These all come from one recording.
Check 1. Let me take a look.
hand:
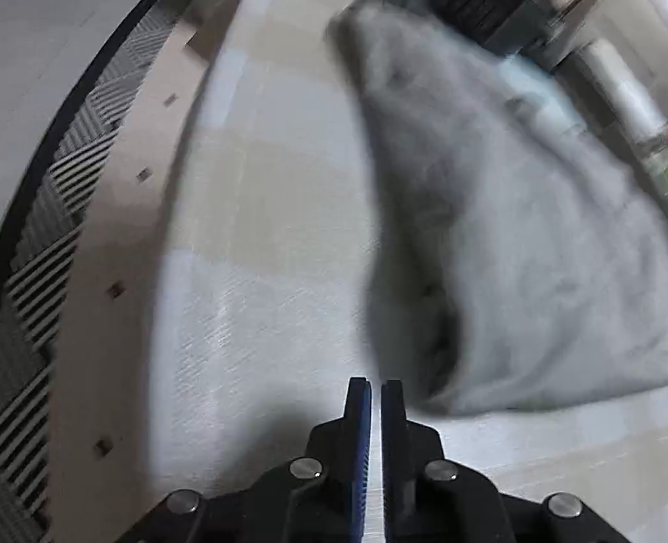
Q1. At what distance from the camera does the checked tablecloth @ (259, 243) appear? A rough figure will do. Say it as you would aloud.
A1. one hundred seventy-three millimetres

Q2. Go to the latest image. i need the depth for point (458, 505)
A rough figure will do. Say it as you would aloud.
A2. sixty-two millimetres

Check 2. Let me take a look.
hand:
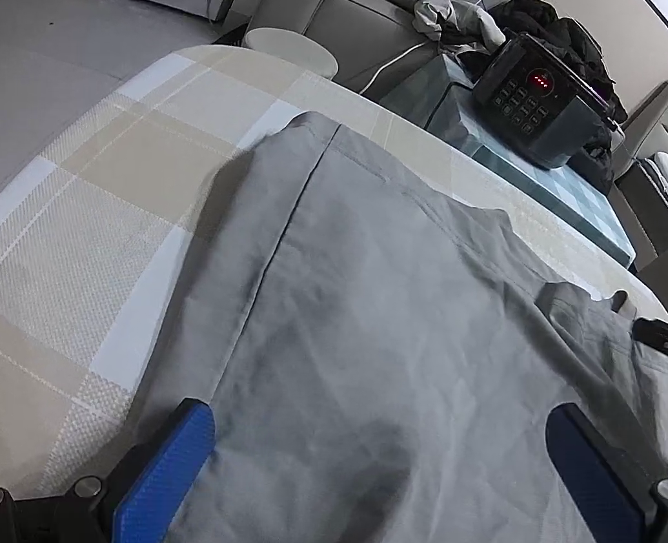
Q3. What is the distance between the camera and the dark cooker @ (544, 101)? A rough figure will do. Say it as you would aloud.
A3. seven hundred five millimetres

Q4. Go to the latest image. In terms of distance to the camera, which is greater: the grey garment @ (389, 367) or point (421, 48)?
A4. point (421, 48)

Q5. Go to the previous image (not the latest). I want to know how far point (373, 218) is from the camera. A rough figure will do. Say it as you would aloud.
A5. two hundred thirteen millimetres

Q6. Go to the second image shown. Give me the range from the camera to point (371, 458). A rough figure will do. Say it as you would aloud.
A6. one hundred fifty millimetres

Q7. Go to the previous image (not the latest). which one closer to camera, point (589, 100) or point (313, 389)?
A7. point (313, 389)

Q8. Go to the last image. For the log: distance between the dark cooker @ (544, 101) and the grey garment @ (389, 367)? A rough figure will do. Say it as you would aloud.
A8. seven hundred eighty-eight millimetres

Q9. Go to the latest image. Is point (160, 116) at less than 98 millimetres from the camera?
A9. no

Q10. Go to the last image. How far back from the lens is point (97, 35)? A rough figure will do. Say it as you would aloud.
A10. one thousand ninety-eight millimetres

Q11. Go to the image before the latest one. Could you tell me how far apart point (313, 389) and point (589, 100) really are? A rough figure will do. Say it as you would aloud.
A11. two thousand six hundred fifty-six millimetres

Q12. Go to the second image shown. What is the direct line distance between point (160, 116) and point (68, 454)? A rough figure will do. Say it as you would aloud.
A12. one hundred ninety-nine millimetres

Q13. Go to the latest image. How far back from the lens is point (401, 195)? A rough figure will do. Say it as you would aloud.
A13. two hundred sixty-one millimetres

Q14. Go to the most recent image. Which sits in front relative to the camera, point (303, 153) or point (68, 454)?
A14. point (68, 454)

